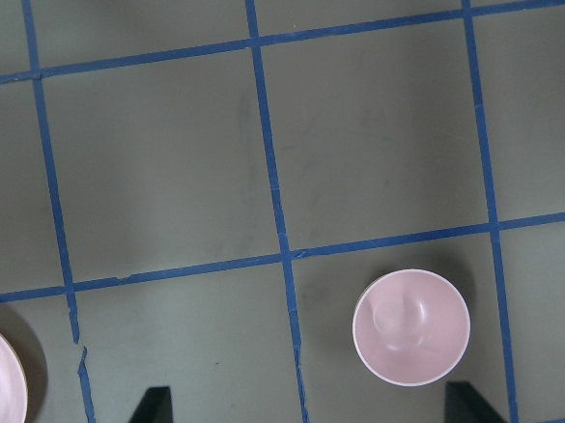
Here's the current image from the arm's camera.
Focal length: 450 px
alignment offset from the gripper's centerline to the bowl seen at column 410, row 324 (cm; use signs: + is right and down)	(14.1, 8.0)
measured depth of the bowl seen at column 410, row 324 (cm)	50.4
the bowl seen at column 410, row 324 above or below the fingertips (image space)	above
